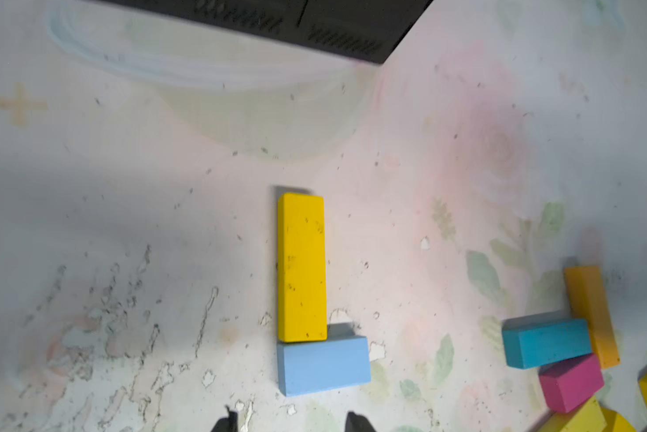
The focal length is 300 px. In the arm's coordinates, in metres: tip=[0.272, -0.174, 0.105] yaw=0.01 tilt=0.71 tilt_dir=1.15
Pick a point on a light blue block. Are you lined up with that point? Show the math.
Light blue block: at (324, 366)
Going straight down, the gripper lands at: (240, 358)
Offset right in the picture ≈ 0.050 m
Offset up in the picture ≈ -0.005 m
Picture right, in the arm's axes = (cos(yaw), sin(yaw)) = (cos(0.01), sin(0.01)) = (1.000, 0.010)
Picture up, in the arm's axes = (-sin(yaw), cos(yaw)) = (-0.010, 1.000)
Move = offset right · picture right + offset up · picture up = 0.050 · (1.000, 0.010) + (-0.005) · (-0.010, 1.000) = (0.050, -0.005) m
Target = tip + move = (0.272, -0.174) + (0.050, -0.005) = (0.322, -0.179) m
Distance to move = √(0.050² + (-0.005)²) = 0.050 m
Lined up (within 0.02 m)? 0.050 ≥ 0.02, so no
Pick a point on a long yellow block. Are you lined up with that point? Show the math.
Long yellow block: at (302, 266)
Going straight down, the gripper lands at: (240, 358)
Offset right in the picture ≈ 0.037 m
Offset up in the picture ≈ 0.054 m
Picture right, in the arm's axes = (cos(yaw), sin(yaw)) = (cos(0.01), sin(0.01)) = (1.000, 0.010)
Picture up, in the arm's axes = (-sin(yaw), cos(yaw)) = (-0.010, 1.000)
Move = offset right · picture right + offset up · picture up = 0.037 · (1.000, 0.010) + 0.054 · (-0.010, 1.000) = (0.036, 0.054) m
Target = tip + move = (0.272, -0.174) + (0.036, 0.054) = (0.308, -0.120) m
Distance to move = √(0.036² + 0.054²) = 0.065 m
Lined up (within 0.02 m)? 0.065 ≥ 0.02, so no
